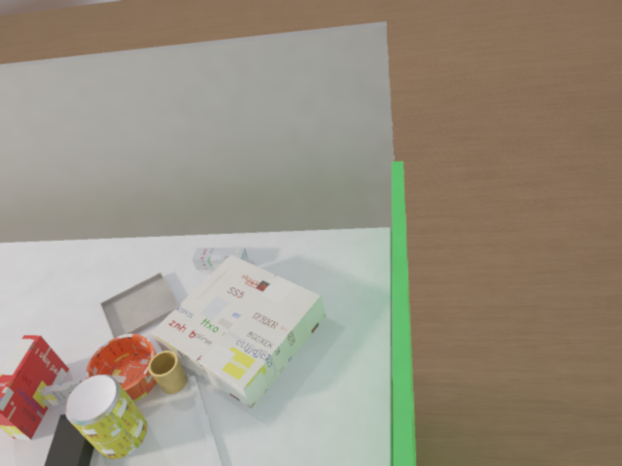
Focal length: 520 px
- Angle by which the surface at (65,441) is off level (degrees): 0
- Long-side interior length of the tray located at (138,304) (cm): 11.8
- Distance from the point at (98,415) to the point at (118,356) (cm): 19.7
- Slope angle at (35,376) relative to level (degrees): 90
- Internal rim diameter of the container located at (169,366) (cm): 3.9
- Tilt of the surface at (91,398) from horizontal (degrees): 0
